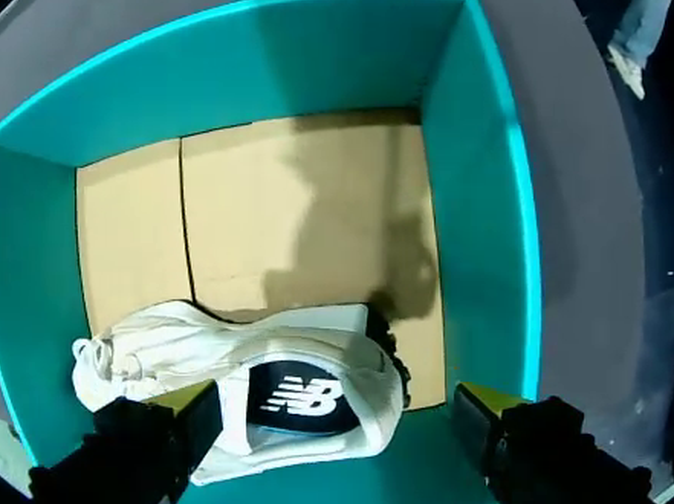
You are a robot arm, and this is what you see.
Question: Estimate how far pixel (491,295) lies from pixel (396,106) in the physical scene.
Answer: 17.9 centimeters.

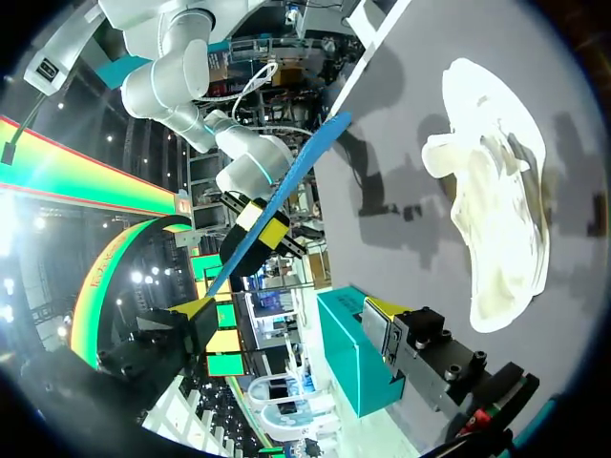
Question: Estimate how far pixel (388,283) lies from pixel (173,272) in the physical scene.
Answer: 681.3 centimeters.

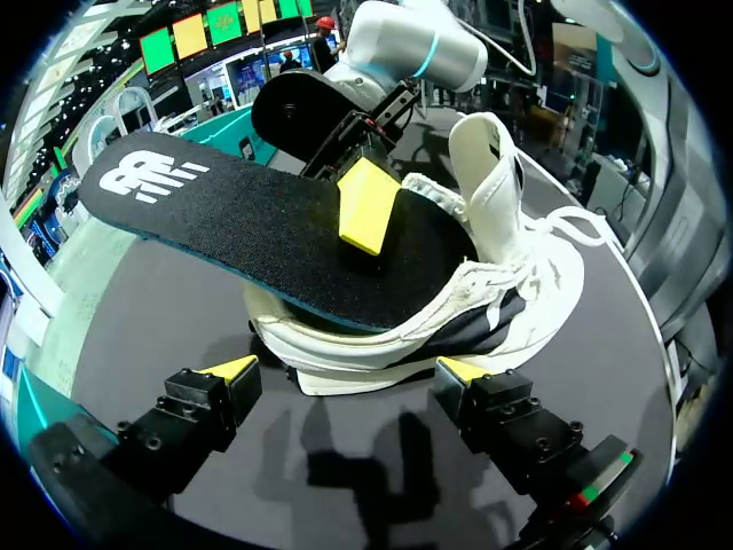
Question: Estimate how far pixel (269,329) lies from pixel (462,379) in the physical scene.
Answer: 9.5 centimeters.

